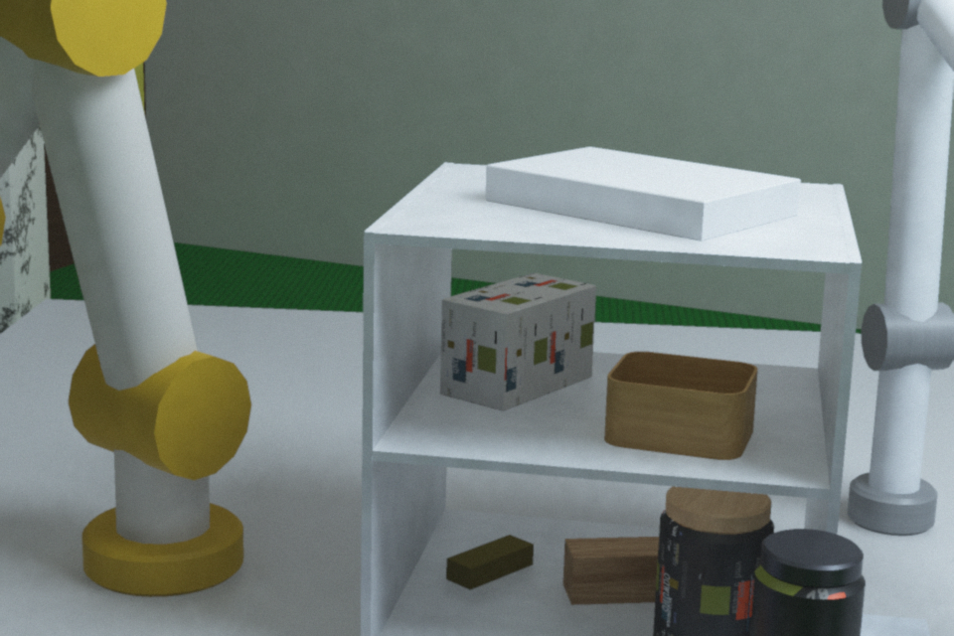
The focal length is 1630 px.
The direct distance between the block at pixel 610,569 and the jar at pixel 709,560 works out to 14.0 centimetres.
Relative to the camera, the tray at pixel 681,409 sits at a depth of 114.3 centimetres.
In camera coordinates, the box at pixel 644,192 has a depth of 112.7 centimetres.
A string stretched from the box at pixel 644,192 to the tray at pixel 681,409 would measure 15.5 centimetres.
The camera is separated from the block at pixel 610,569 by 126.9 centimetres.
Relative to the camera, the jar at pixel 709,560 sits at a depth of 114.5 centimetres.
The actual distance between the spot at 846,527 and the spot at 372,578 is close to 50.1 centimetres.
